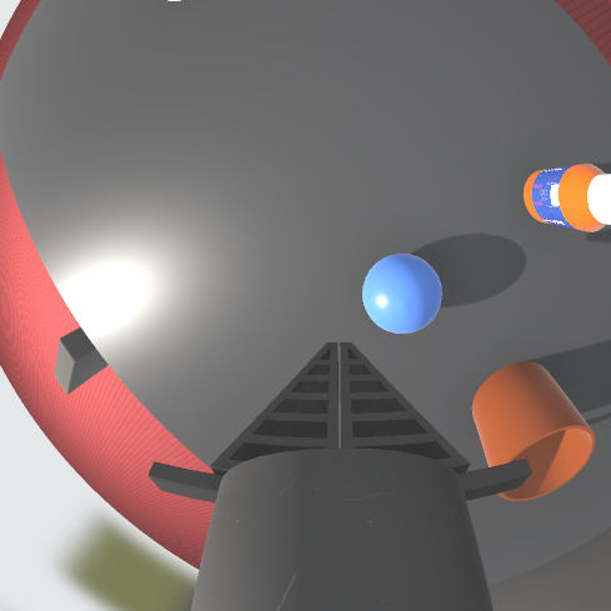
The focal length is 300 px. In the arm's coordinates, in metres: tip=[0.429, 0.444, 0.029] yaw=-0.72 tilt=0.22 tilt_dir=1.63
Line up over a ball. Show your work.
Ball: pixel (401, 294)
Spot straight below the gripper: (360, 280)
Gap right in the image ≈ 0.030 m
Gap up in the image ≈ 0.008 m (as if seen from straight overhead; perspective puts the point's pixel below the landing spot)
Image right, in the arm's axes = (cos(yaw), sin(yaw)) = (cos(-0.72), sin(-0.72)) = (0.752, -0.659)
Image up, in the arm's axes = (-sin(yaw), cos(yaw)) = (0.659, 0.752)
Move = gap right · image right + gap up · image up = 0.030 · (0.752, -0.659) + 0.008 · (0.659, 0.752) = (0.028, -0.014) m
Target = tip + move = (0.429, 0.444) + (0.028, -0.014) = (0.457, 0.430) m
Length of the move = √(0.028² + (-0.014)²) = 0.031 m
Lined up before the move (within 0.02 m)? 0.031 ≥ 0.02, so no
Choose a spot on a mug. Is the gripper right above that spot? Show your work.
Mug: pixel (527, 417)
Spot straight below the gripper: (360, 280)
Gap right in the image ≈ 0.134 m
Gap up in the image ≈ -0.079 m
Image right, in the arm's axes = (cos(yaw), sin(yaw)) = (cos(-0.72), sin(-0.72)) = (0.752, -0.659)
Image up, in the arm's axes = (-sin(yaw), cos(yaw)) = (0.659, 0.752)
Move = gap right · image right + gap up · image up = 0.134 · (0.752, -0.659) + (-0.079) · (0.659, 0.752) = (0.049, -0.148) m
Target = tip + move = (0.429, 0.444) + (0.049, -0.148) = (0.478, 0.296) m
Length of the move = √(0.049² + (-0.148)²) = 0.156 m
Lined up (within 0.02 m)? 0.156 ≥ 0.02, so no
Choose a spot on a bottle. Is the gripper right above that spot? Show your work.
Bottle: pixel (579, 198)
Spot straight below the gripper: (360, 280)
Gap right in the image ≈ 0.137 m
Gap up in the image ≈ 0.077 m
Image right, in the arm's axes = (cos(yaw), sin(yaw)) = (cos(-0.72), sin(-0.72)) = (0.752, -0.659)
Image up, in the arm's axes = (-sin(yaw), cos(yaw)) = (0.659, 0.752)
Move = gap right · image right + gap up · image up = 0.137 · (0.752, -0.659) + 0.077 · (0.659, 0.752) = (0.154, -0.032) m
Target = tip + move = (0.429, 0.444) + (0.154, -0.032) = (0.583, 0.412) m
Length of the move = √(0.154² + (-0.032)²) = 0.157 m
Lined up (within 0.02 m)? 0.157 ≥ 0.02, so no
